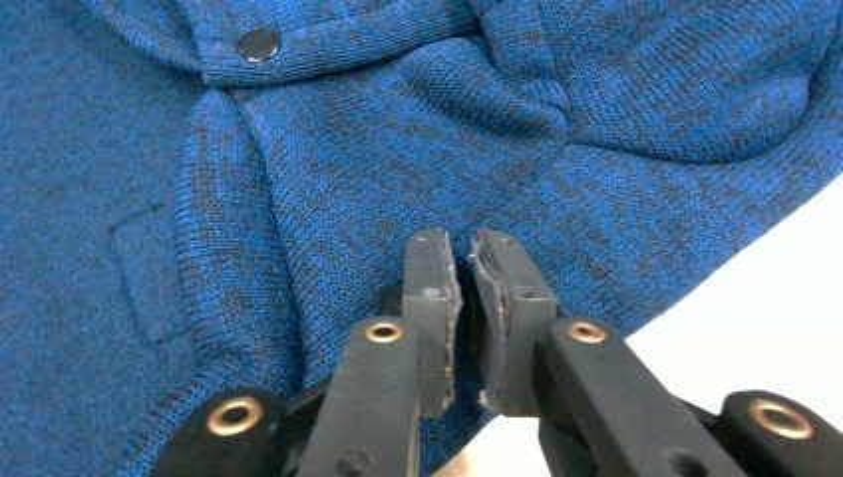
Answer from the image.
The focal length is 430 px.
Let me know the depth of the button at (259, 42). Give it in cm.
Relative to the camera, the button at (259, 42) sits at a depth of 16.1cm.
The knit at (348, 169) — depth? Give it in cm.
The distance from the camera to the knit at (348, 169) is 14.8cm.
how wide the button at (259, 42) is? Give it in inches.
The span of the button at (259, 42) from edge to edge is 0.7in.
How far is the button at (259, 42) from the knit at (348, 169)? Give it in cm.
From the button at (259, 42) to the knit at (348, 169) it is 6.3cm.
